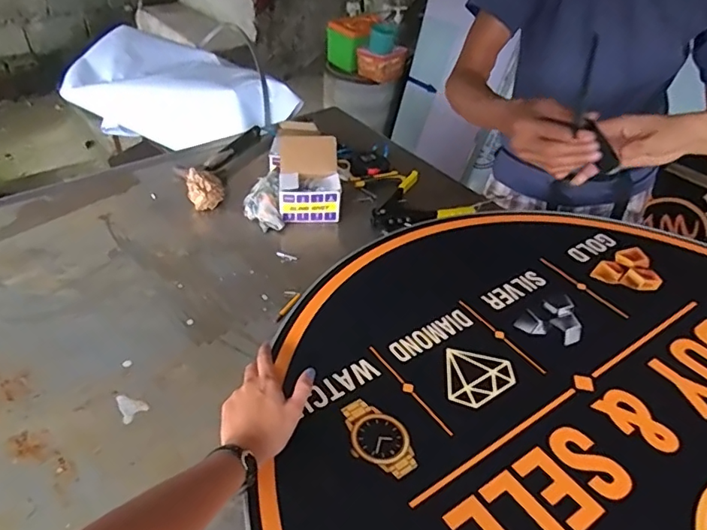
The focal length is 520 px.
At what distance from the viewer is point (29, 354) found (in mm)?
836

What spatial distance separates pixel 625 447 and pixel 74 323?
0.863 m

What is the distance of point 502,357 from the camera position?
2.295 ft

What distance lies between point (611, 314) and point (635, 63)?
1.676 feet

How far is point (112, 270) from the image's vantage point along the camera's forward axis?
1019mm

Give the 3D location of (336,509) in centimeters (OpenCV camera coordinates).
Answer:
(-1.8, 24.8, 53.0)

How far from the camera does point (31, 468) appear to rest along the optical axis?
2.273ft

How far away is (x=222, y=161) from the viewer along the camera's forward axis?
132.3 cm

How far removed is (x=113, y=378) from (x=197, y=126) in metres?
1.321

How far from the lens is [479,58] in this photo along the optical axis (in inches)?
38.50

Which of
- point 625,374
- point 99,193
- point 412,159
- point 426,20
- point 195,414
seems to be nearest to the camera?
point 625,374

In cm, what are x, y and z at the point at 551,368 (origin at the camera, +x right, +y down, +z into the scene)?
(25.3, 13.3, 69.4)

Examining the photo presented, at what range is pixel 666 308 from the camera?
791 mm

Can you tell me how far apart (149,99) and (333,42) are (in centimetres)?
116.9

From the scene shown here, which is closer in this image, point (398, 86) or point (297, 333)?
point (297, 333)

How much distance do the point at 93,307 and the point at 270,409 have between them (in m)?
0.550

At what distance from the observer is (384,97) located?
8.801 ft

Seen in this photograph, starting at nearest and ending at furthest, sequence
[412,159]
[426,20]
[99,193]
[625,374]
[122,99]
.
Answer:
[625,374] < [99,193] < [412,159] < [122,99] < [426,20]

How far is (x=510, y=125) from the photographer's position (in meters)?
0.742

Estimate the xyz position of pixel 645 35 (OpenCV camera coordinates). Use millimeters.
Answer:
(518, -410, 974)

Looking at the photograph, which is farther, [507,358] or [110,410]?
[110,410]

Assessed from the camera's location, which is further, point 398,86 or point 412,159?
point 398,86

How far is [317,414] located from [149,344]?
400 millimetres
